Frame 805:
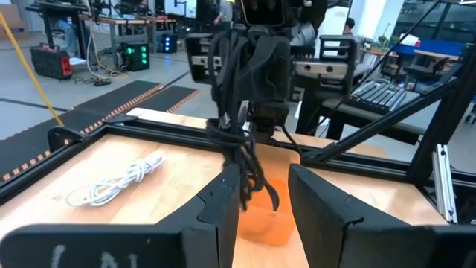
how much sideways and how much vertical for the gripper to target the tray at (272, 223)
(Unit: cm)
3.1 cm right, 16.1 cm down
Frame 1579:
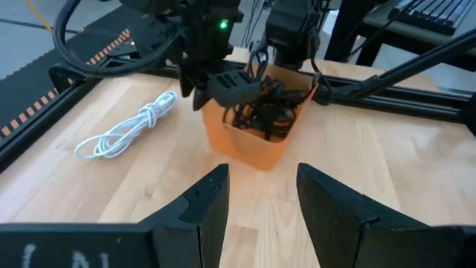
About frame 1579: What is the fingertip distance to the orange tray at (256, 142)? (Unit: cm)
around 20.0 cm
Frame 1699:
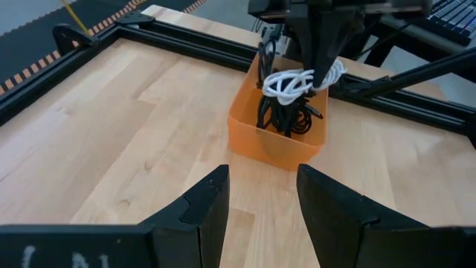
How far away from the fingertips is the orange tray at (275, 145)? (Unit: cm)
around 19.5 cm
